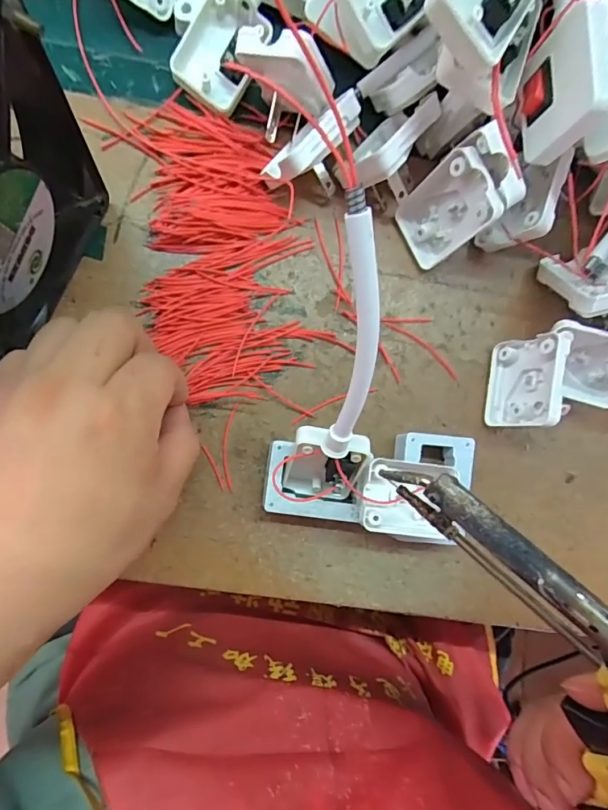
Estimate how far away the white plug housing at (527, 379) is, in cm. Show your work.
Opposite edges: (540, 334), (540, 427)
True size ≈ 5.1 cm
Size in the image = 427 - 334 = 93 px
Focal length ≈ 450 px
Depth = focal length × true size / size in the image = 450 × 5.1 / 93 = 24.7 cm
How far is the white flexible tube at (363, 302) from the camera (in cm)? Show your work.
Opposite edges: (363, 190), (337, 460)
True size ≈ 10.5 cm
Size in the image = √((363 - 337)² + (460 - 190)²) = 271 px
Depth = focal length × true size / size in the image = 450 × 10.5 / 271 = 17.4 cm
